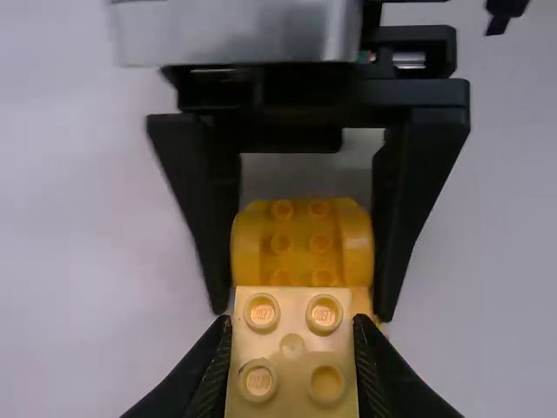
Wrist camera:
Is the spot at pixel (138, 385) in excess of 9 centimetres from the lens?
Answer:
Yep
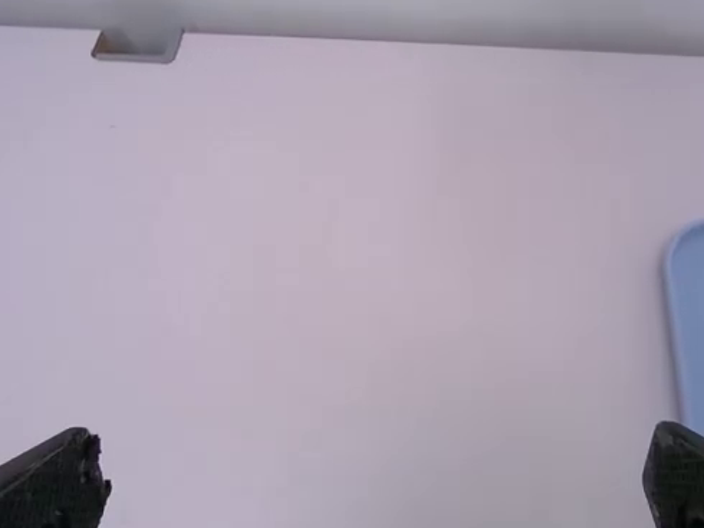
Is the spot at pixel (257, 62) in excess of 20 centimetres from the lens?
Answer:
Yep
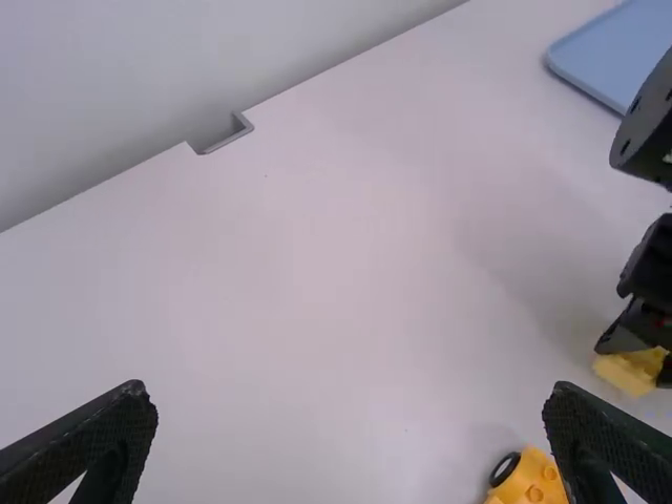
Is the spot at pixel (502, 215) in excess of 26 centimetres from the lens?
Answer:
Yep
